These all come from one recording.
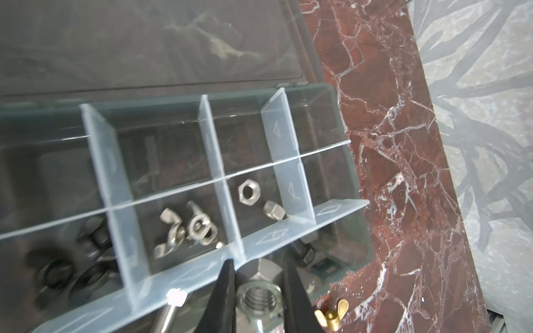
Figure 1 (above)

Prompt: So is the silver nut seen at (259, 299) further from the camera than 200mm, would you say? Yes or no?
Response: No

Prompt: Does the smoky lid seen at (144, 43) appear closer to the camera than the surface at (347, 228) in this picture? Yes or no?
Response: Yes

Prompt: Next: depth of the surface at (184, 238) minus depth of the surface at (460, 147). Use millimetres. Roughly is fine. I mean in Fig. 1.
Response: Roughly -243mm

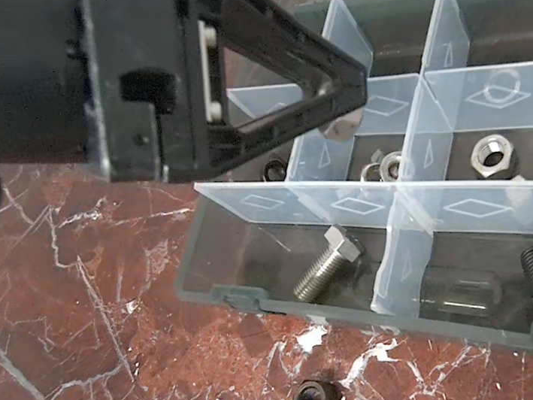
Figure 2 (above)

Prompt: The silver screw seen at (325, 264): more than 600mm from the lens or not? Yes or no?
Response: No

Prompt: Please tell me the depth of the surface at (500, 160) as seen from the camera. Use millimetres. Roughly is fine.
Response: Roughly 276mm

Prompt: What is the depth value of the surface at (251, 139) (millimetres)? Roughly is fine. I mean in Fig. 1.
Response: Roughly 218mm

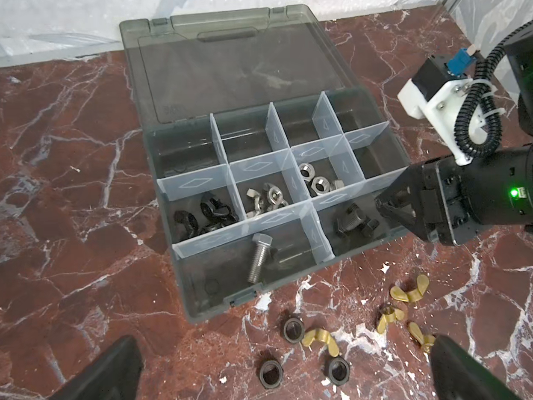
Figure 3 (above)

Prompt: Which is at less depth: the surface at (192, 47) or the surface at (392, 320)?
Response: The surface at (392, 320)

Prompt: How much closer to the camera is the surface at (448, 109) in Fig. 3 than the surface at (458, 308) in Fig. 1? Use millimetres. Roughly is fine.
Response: 134mm

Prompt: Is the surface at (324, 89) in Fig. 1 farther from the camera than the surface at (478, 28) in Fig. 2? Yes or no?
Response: No

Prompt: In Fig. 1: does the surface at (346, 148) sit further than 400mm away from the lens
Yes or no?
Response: No

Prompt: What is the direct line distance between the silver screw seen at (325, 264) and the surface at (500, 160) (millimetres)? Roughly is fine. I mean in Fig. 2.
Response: Roughly 120mm

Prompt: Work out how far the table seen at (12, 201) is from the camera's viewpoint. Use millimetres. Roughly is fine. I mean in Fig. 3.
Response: Roughly 328mm

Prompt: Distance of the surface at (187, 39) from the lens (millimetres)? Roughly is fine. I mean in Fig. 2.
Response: Roughly 165mm

